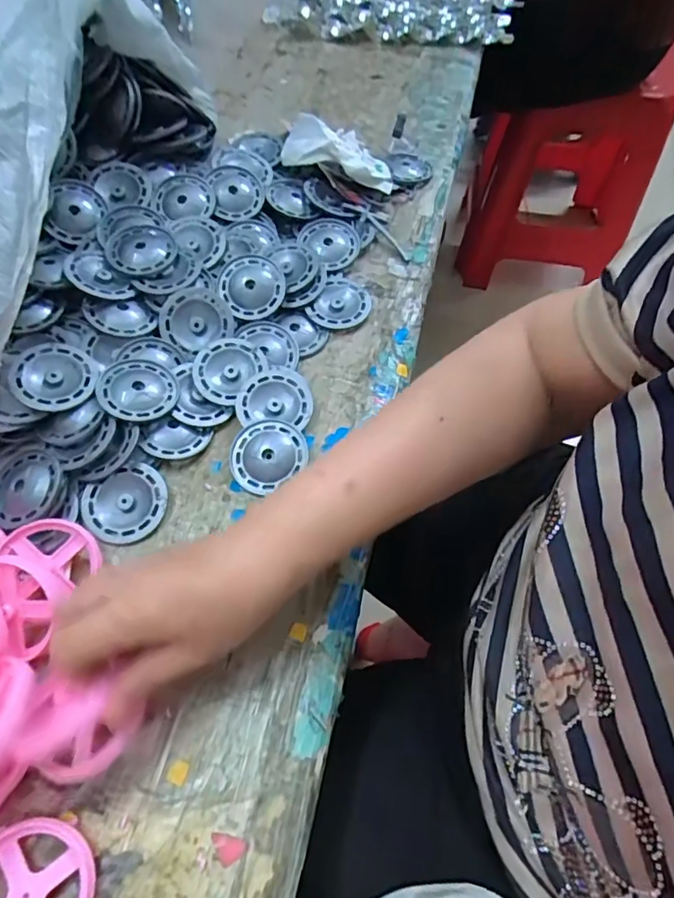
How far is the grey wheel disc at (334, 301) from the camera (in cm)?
47.0
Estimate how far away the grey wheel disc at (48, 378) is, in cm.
39.5
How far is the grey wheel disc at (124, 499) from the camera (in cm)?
37.9
